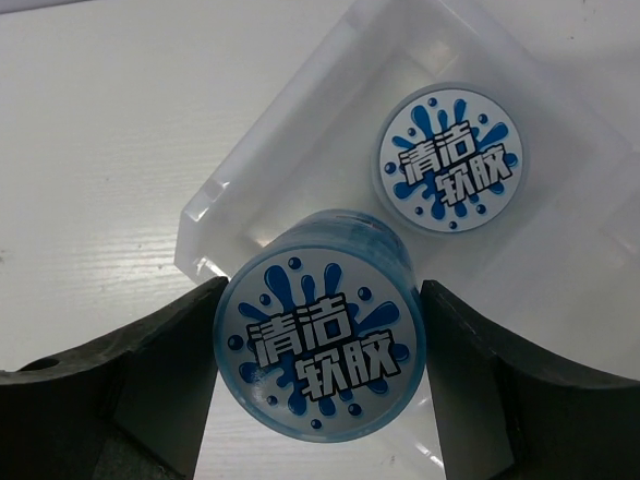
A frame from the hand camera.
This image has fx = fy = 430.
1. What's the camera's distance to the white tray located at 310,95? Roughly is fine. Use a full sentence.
In camera coordinates, the white tray located at 310,95 has a depth of 17 cm.
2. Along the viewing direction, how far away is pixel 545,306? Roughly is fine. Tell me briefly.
Pixel 545,306 lies at roughly 24 cm from the camera.
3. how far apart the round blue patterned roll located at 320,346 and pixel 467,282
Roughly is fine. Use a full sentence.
In the real scene, the round blue patterned roll located at 320,346 and pixel 467,282 are separated by 15 cm, point to point.
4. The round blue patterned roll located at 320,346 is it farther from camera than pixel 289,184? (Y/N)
N
